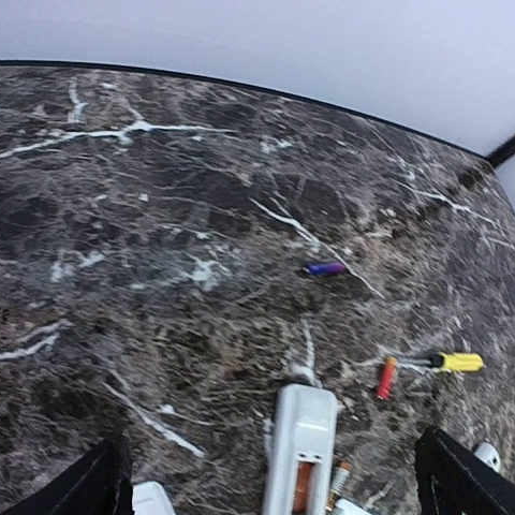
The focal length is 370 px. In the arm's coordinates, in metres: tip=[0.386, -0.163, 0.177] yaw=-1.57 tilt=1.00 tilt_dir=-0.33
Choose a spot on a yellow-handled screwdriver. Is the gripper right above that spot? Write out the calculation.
Yellow-handled screwdriver: at (458, 362)
Going straight down, the gripper lands at: (163, 445)
Gap right in the image ≈ 0.325 m
Gap up in the image ≈ 0.081 m
Image right, in the arm's axes = (cos(yaw), sin(yaw)) = (cos(-1.57), sin(-1.57)) = (0.001, -1.000)
Image up, in the arm's axes = (-sin(yaw), cos(yaw)) = (1.000, 0.001)
Move = gap right × image right + gap up × image up = 0.325 × (0.001, -1.000) + 0.081 × (1.000, 0.001) = (0.081, -0.325) m
Goal = tip + move = (0.386, -0.163) + (0.081, -0.325) = (0.467, -0.488) m
Length of the move = √(0.081² + (-0.325)²) = 0.335 m
Lined up (within 0.02 m)? 0.335 ≥ 0.02, so no
